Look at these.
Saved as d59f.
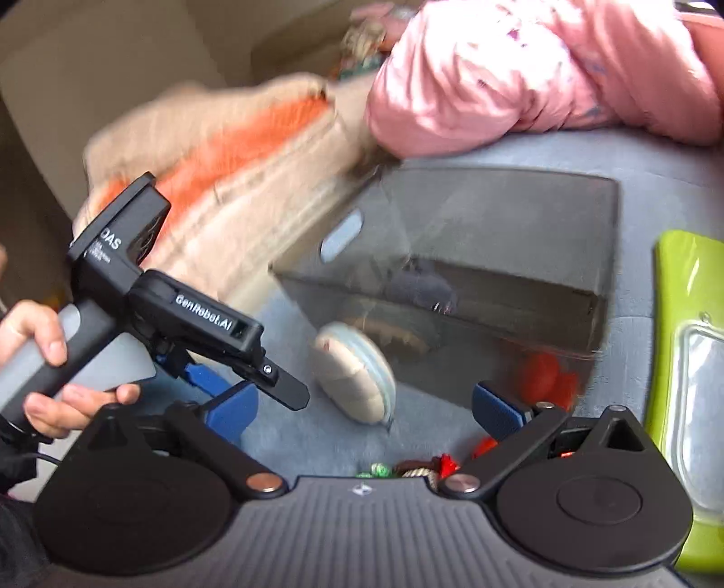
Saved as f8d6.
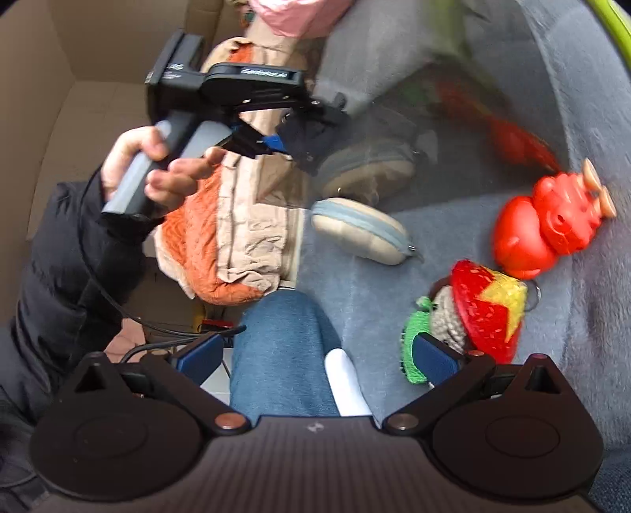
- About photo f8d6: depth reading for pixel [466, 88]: 22.8 centimeters
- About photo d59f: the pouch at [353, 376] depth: 28.7 centimeters
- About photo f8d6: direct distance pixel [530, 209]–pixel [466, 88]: 16.0 centimeters
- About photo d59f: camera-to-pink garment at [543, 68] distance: 45.7 centimeters
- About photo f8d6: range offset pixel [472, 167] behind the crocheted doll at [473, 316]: 6.2 centimeters
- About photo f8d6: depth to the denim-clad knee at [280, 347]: 36.0 centimeters
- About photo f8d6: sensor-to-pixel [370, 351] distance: 33.9 centimeters
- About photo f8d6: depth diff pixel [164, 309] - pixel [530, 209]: 279.1 centimeters
